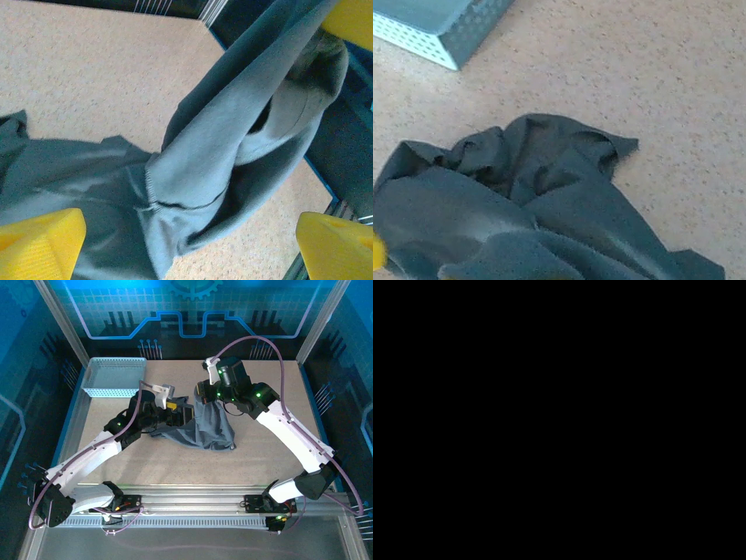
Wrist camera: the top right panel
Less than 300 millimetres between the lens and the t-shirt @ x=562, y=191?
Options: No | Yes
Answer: No
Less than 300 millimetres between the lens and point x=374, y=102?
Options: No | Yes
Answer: No
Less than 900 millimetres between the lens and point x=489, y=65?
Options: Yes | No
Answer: Yes
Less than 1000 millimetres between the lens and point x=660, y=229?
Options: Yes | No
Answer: Yes
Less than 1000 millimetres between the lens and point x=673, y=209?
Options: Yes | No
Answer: Yes
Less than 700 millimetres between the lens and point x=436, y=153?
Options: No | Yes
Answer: Yes
